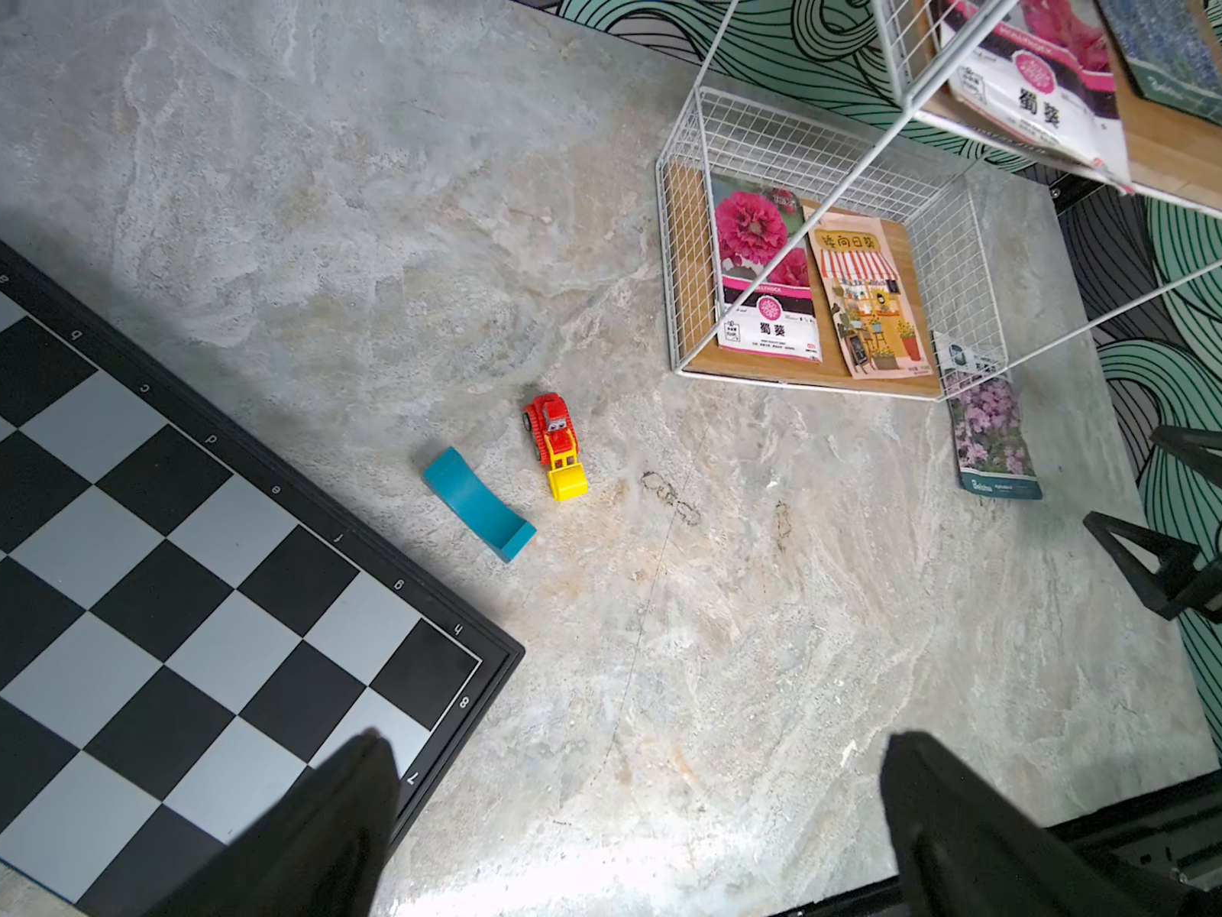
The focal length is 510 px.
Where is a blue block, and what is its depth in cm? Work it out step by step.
Position in the image: (479, 506)
Edges: (435, 461), (522, 548)
Apparent span = sqrt((522 - 435)**2 + (548 - 461)**2) = 123 px
Actual span ~ 7.7 cm
Distance from the camera = focal length * actual span / apparent span = 510 * 7.7 / 123 = 31.9 cm
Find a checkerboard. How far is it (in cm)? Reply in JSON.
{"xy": [116, 517], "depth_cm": 25.2}
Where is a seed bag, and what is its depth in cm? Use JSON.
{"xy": [990, 433], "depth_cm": 55.6}
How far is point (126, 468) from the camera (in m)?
0.257
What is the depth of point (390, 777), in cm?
9.5
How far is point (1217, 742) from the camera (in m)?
0.623
